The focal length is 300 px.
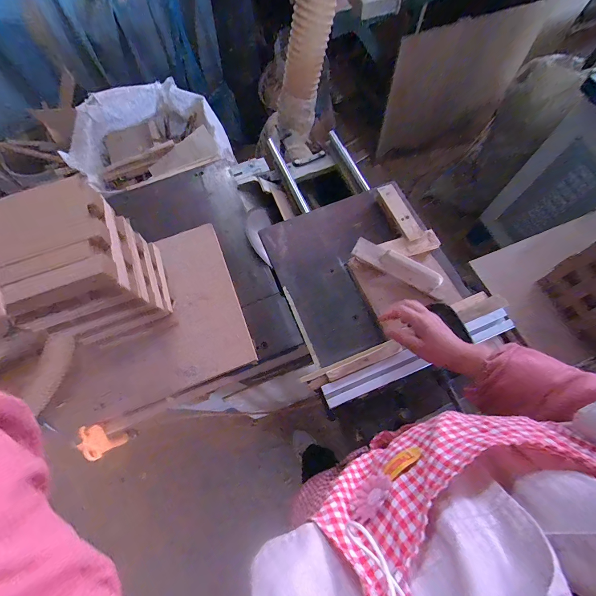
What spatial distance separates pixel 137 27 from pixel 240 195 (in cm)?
112.8

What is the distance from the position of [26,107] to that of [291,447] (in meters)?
1.894

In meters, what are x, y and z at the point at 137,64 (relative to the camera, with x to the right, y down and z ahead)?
(-0.722, -1.051, 1.361)

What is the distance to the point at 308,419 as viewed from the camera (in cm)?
114.4

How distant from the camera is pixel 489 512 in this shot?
206mm

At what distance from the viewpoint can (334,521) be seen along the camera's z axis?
23.3 cm

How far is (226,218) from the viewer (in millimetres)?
700

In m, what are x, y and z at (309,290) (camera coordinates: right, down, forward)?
(0.025, -0.017, 0.654)

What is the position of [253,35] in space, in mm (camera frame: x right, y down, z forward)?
(-211, -1241, 1427)

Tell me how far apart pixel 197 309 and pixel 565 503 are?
0.572m

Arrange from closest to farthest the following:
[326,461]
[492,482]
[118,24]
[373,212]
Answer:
[492,482], [373,212], [326,461], [118,24]

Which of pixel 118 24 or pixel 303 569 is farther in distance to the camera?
pixel 118 24

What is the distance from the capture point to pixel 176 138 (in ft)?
3.025

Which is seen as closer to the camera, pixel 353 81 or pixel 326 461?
pixel 326 461

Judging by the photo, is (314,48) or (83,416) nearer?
(83,416)

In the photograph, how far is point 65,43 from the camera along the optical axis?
1262 mm

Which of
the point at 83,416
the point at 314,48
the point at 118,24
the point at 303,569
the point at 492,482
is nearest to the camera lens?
the point at 303,569

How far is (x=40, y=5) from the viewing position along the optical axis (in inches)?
45.86

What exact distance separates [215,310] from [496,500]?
1.707 ft

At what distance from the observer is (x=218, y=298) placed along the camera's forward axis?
0.623m

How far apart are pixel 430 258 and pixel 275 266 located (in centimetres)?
33.1

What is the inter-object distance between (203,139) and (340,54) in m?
1.066

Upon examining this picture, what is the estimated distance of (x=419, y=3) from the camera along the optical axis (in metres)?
1.123
